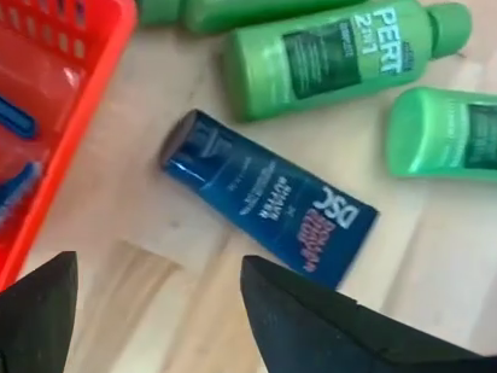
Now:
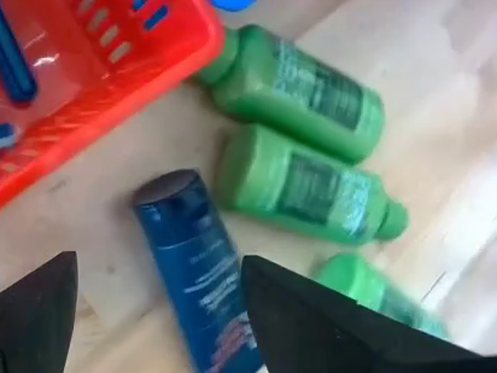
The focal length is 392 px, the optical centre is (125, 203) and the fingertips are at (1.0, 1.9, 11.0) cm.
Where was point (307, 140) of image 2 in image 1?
[299, 9]
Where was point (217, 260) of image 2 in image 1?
[256, 174]
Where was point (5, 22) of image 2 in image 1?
out of view
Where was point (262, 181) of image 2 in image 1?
[265, 80]
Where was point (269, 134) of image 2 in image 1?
[252, 31]
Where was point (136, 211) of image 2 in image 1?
[169, 168]
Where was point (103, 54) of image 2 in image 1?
[70, 57]
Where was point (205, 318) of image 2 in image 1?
[275, 226]
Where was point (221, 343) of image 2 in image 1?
[303, 240]
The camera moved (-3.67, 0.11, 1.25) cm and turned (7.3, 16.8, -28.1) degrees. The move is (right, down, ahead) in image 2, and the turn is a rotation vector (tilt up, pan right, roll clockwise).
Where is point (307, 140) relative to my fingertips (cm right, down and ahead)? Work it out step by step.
Same point in image 1: (299, 9)
Lens distortion: small
Without the rotation = (299, 9) rotated by (-7.3, -16.8, 28.1) degrees = (222, 145)
Parallax in x = 222 - 307 = -85 px
Pixels from centre = 222 - 125 = 97 px
Depth = (focal length * move right - pixels from centre * move ahead) / parallax = (392 * (-3.67) - 97 * 1.25) / (-85) = (-1438.64 - 121.25) / (-85) = -1559.89 / (-85) = 18.4 cm
Right of the camera = (x - centre x) * depth / focal length = (307 - 125) * 18.4 / 392 = 8.5 cm
Down from the camera = (y - centre y) * depth / focal length = (140 - 203) * 18.4 / 392 = -3.0 cm
From the fingertips = (right, down, depth) - fingertips = (8.5, -3.0, 18.4) - (1.0, 1.9, 11.0) = (7.5, -4.9, 7.4) cm
Between the fingers? no
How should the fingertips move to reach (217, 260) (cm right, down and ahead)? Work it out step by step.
Same point in image 1: (256, 174)
Lens distortion: small
Without the rotation = (256, 174) rotated by (-7.3, -16.8, 28.1) degrees = (128, 258)
Parallax in x = 128 - 217 = -89 px
Pixels from centre = 128 - 125 = 3 px
Depth = (focal length * move right - pixels from centre * move ahead) / parallax = (392 * (-3.67) - 3 * 1.25) / (-89) = (-1438.64 - 3.75) / (-89) = -1442.39 / (-89) = 16.2 cm
Right of the camera = (x - centre x) * depth / focal length = (217 - 125) * 16.2 / 392 = 3.8 cm
Down from the camera = (y - centre y) * depth / focal length = (260 - 203) * 16.2 / 392 = 2.4 cm
From the fingertips = (right, down, depth) - fingertips = (3.8, 2.4, 16.2) - (1.0, 1.9, 11.0) = (2.8, 0.5, 5.2) cm
Between the fingers? no
